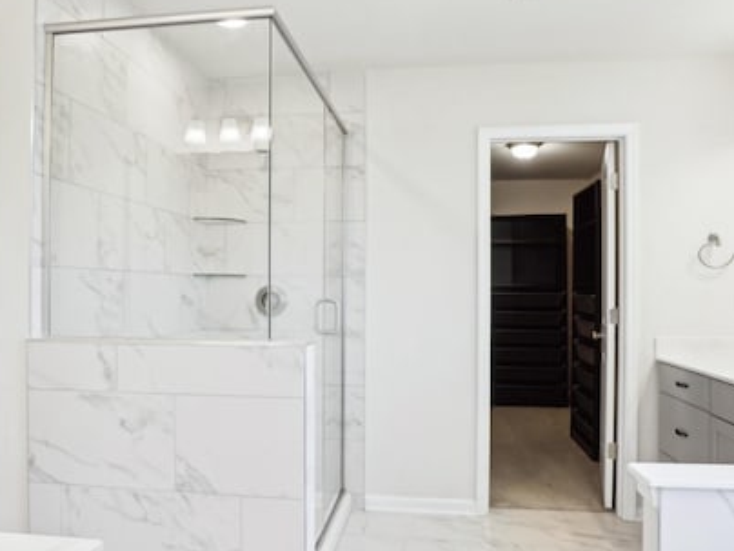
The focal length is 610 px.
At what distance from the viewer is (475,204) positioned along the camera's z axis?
10.8ft

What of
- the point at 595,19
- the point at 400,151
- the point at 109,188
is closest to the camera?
the point at 109,188

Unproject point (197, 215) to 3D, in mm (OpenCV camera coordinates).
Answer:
(-674, -235, 2412)

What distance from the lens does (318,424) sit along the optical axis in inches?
103

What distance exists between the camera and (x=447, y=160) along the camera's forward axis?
333 cm

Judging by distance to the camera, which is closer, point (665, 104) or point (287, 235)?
point (287, 235)

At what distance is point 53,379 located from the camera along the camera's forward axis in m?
1.89

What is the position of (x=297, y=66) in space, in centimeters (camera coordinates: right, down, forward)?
(-27, -80, 239)

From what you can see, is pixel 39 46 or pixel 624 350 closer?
pixel 39 46

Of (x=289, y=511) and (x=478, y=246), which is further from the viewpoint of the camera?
(x=478, y=246)

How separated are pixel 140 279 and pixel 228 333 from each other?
55cm

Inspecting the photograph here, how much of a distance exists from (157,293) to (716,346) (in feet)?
8.92

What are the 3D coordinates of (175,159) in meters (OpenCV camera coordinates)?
(-0.76, -0.46, 2.41)

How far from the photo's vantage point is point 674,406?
300 centimetres

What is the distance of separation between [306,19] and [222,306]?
1.40 meters

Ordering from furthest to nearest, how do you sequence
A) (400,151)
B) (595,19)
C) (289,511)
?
(400,151) > (595,19) > (289,511)

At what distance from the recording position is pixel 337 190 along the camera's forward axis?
10.6 feet

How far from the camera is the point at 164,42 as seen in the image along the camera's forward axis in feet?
7.49

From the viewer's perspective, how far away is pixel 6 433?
193 cm

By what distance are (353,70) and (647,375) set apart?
2.23 m

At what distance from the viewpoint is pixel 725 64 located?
10.7 ft

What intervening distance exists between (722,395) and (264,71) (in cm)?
219

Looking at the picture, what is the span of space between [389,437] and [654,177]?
1.93 metres
